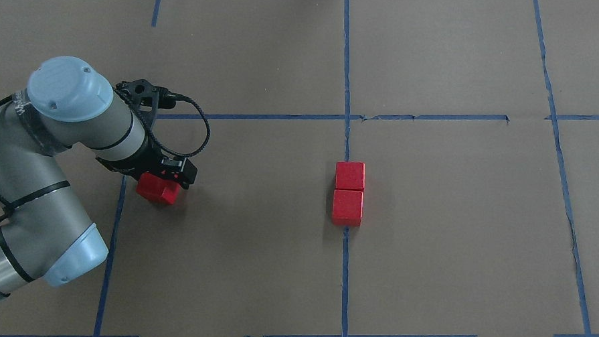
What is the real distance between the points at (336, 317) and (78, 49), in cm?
73.9
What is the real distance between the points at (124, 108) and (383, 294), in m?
0.481
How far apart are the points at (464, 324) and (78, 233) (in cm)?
57.6
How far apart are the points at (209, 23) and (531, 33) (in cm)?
66.8
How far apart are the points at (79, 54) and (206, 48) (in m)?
0.252
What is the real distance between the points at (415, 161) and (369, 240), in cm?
17.2
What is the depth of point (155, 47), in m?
0.945
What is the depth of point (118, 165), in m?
0.669
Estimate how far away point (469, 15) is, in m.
0.984
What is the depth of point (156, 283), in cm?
78.7
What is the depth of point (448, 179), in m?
0.855
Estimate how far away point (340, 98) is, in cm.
91.1
